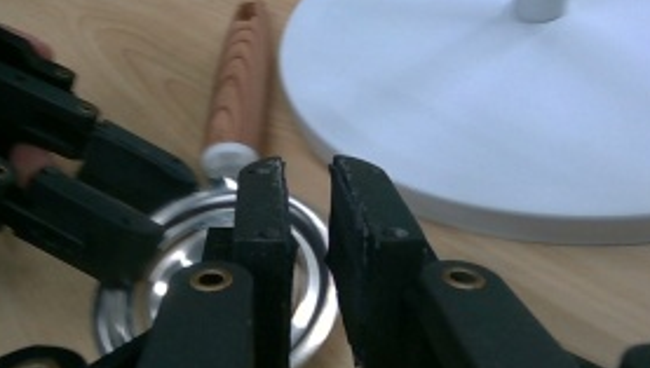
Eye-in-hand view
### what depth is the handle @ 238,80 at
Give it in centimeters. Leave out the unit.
20.1

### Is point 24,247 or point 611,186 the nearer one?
point 611,186

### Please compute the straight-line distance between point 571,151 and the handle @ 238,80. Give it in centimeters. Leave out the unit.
12.0

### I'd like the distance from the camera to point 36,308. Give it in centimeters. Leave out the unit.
16.5

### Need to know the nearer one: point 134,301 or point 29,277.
point 134,301

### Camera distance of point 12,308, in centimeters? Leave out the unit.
16.6

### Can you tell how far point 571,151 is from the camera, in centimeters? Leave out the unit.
15.8

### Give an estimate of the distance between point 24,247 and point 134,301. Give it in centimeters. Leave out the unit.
7.2

